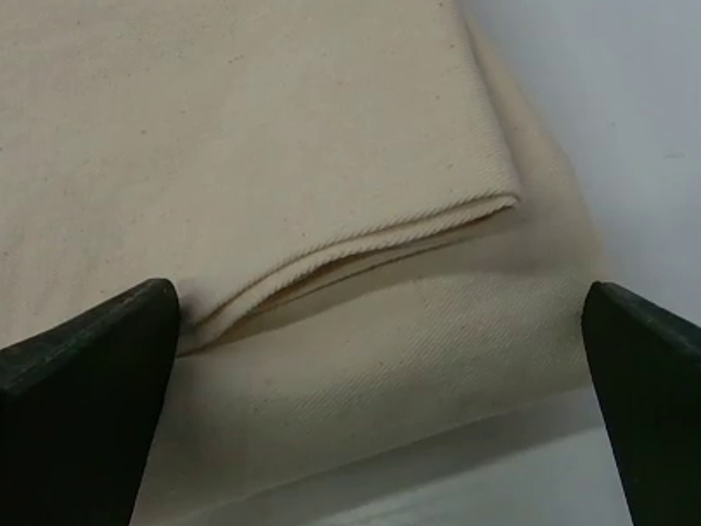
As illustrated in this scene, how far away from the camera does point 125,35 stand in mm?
180

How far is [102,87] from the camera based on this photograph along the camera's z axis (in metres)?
0.17

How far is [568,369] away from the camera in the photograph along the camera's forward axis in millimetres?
151

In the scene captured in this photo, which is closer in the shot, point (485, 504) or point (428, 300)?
point (428, 300)

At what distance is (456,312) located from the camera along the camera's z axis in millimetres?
143

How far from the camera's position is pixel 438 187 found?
5.34 inches

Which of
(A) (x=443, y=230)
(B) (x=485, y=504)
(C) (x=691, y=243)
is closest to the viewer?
(A) (x=443, y=230)

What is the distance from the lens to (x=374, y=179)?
0.461ft

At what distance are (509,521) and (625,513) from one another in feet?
0.09

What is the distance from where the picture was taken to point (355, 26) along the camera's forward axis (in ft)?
0.53

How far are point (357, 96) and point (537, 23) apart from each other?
11.9 cm

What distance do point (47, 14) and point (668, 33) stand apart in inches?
7.94

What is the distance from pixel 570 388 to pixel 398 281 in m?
0.05

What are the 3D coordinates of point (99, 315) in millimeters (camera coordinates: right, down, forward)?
(-44, 9, 124)

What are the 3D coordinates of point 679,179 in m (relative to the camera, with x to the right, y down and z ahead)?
(0.101, -0.026, 0.204)

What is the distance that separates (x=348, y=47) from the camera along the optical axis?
158 millimetres

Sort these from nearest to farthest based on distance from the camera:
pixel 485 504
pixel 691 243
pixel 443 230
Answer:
1. pixel 443 230
2. pixel 485 504
3. pixel 691 243

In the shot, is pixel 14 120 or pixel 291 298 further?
pixel 14 120

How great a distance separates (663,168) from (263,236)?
0.437ft

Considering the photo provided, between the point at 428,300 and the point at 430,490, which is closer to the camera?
the point at 428,300

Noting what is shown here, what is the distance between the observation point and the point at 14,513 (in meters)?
0.09

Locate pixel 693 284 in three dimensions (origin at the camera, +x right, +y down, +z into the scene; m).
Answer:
(0.097, 0.006, 0.188)
